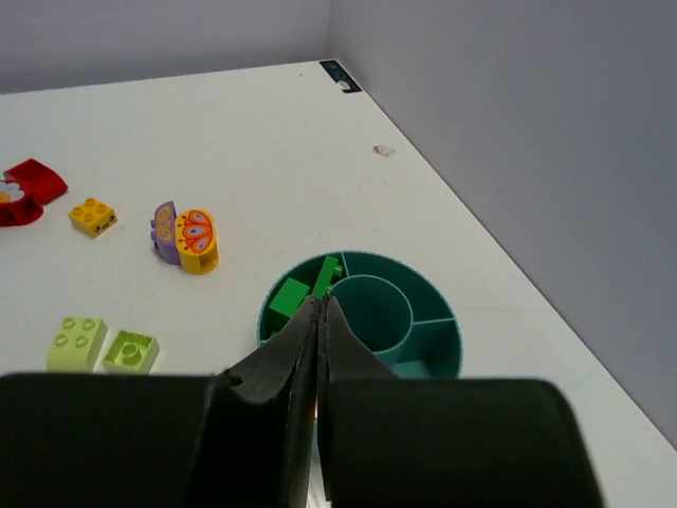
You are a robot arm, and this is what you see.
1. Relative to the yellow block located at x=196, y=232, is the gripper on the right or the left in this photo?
Right.
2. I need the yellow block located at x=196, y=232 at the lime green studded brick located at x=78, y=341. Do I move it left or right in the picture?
Left.
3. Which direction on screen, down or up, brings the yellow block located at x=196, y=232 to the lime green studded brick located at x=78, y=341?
Down.
